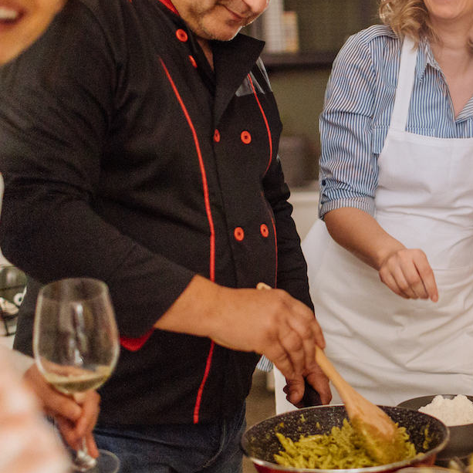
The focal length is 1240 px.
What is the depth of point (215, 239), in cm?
179.7
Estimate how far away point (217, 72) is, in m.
1.870
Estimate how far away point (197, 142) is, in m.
1.777
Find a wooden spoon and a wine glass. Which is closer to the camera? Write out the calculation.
Wooden spoon: at (362, 413), depth ≈ 158.2 cm
Wine glass: at (77, 349), depth ≈ 133.3 cm
Comparison: 133.3 < 158.2
Answer: wine glass
